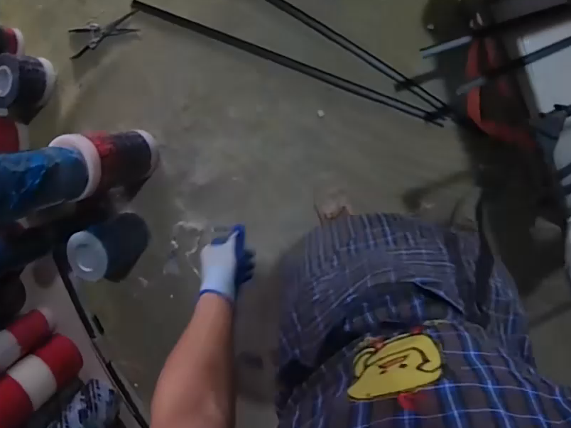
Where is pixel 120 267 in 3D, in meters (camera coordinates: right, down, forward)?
(-0.589, 0.201, 1.473)

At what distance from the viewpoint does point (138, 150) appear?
1.33m

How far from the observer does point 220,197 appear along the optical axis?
1384 mm

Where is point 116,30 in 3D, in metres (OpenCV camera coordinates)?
(-0.600, -0.580, 1.310)

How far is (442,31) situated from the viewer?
116.7cm

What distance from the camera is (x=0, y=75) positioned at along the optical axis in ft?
3.91

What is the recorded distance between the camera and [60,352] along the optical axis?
1392 millimetres

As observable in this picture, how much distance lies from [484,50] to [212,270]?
3.232 feet

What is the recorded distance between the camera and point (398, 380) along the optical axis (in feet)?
0.85

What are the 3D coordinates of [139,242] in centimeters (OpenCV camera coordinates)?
(-50.4, 10.8, 145.1)

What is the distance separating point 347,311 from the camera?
477mm

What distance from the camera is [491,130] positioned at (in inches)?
46.92

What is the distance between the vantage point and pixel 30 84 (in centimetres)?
125.8
